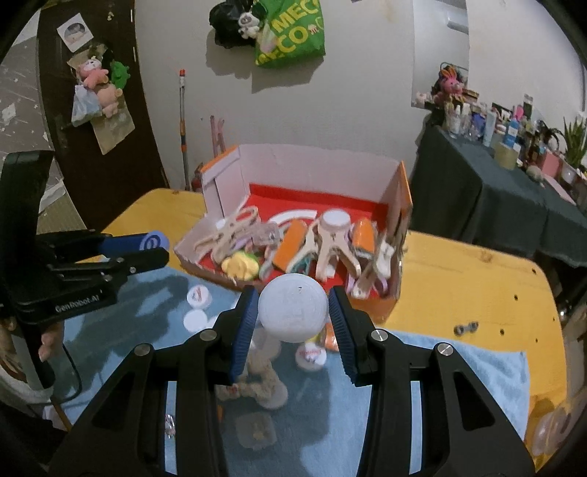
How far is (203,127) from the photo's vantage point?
1264 millimetres

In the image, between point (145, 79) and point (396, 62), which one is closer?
point (396, 62)

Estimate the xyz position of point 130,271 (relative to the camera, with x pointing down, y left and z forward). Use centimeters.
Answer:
(2.9, 12.3, 13.9)

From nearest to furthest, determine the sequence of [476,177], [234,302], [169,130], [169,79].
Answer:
1. [234,302]
2. [476,177]
3. [169,79]
4. [169,130]

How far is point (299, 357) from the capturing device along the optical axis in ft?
0.643

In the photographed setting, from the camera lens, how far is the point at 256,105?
1094 mm

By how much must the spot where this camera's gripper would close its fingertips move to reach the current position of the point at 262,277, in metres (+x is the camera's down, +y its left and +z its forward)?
(0.016, 0.036, 0.139)

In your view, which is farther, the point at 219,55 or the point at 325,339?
the point at 219,55

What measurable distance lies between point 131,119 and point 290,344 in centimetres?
172.6

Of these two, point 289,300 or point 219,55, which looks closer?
point 289,300

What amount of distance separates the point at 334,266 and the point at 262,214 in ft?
0.538

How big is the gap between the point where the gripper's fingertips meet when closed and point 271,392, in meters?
0.111

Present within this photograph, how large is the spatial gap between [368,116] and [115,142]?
5.118 feet

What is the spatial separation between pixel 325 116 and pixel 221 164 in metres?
0.909

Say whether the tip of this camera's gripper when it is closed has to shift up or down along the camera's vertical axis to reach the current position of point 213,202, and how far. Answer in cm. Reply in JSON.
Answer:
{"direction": "up", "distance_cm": 8.6}

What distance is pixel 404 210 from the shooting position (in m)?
0.236

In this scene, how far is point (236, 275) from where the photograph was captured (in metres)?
0.245

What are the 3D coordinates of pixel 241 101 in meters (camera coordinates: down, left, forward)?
(-0.747, 0.283, 1.100)

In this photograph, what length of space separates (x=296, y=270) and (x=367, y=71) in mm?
1037

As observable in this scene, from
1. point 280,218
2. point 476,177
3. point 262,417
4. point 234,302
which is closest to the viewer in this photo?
point 262,417

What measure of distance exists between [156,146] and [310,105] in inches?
49.11

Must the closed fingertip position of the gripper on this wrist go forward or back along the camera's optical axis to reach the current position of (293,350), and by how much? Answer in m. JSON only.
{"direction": "forward", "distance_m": 0.083}

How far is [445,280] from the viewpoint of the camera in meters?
0.266

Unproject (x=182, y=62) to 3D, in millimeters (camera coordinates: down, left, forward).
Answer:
(-1064, 678, 981)

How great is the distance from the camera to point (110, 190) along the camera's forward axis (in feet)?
3.755

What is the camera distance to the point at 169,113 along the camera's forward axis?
124.5 centimetres

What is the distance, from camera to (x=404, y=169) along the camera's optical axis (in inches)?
10.69
